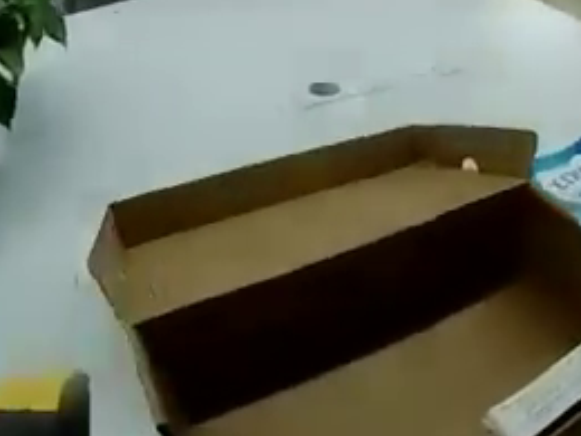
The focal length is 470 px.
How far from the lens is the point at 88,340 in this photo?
33.7 centimetres

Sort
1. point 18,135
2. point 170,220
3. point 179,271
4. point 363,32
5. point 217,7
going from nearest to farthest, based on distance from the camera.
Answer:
point 179,271 < point 170,220 < point 18,135 < point 363,32 < point 217,7

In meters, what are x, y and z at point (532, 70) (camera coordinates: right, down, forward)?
(0.378, -0.227, 0.643)

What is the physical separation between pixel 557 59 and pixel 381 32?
0.314m

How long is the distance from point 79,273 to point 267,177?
0.189 m

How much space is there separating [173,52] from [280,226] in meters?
0.482

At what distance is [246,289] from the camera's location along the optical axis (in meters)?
0.264

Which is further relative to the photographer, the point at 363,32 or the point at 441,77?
the point at 363,32

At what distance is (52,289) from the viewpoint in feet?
1.224

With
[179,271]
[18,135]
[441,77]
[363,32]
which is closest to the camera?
[179,271]

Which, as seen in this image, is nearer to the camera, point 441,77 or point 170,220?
point 170,220

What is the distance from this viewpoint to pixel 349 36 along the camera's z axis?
0.728m

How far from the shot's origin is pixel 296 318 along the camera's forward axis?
0.947 feet

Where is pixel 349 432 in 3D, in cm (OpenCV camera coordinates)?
(3.4, 13.8, 27.9)

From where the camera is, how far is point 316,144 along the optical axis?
1.676 feet

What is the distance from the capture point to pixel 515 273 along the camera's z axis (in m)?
0.353

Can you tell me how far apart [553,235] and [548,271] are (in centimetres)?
3.3

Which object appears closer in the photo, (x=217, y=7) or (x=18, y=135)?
(x=18, y=135)

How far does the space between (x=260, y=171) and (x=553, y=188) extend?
0.267m

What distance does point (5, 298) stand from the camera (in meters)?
0.364

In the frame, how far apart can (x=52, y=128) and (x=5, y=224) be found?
7.05 inches

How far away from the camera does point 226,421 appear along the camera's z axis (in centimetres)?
28.8

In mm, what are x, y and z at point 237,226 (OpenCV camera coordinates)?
(-42, 8, 373)
